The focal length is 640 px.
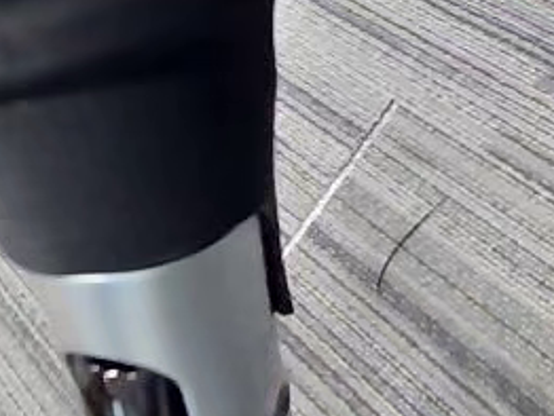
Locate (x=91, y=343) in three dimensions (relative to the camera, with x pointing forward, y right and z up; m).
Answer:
(0.066, -0.018, -0.013)

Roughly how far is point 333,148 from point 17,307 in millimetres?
324

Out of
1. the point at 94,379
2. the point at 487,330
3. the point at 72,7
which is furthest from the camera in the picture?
the point at 487,330

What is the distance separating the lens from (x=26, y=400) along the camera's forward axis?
0.57m

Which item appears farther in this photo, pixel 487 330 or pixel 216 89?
pixel 487 330

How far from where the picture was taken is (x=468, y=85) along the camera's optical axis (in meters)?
0.45

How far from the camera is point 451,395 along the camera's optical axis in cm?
41.7

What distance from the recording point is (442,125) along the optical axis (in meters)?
0.45

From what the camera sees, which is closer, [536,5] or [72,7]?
[72,7]

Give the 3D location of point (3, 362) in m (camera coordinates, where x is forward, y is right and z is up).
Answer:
(0.594, -0.239, -0.133)

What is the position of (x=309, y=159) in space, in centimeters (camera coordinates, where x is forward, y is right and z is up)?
(49.9, 2.5, 3.9)

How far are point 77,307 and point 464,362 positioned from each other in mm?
390

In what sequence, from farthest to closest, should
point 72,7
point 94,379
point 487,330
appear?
1. point 487,330
2. point 94,379
3. point 72,7

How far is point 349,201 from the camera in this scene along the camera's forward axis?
1.557 feet

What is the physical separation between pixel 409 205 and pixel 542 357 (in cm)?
12.9

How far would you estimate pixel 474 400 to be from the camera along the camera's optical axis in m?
0.41

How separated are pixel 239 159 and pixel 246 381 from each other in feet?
0.09

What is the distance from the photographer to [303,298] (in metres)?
0.48

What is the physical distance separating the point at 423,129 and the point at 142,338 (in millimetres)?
420

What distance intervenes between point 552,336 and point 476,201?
0.318 ft

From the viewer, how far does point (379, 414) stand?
1.428 feet

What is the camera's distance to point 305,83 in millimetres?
516
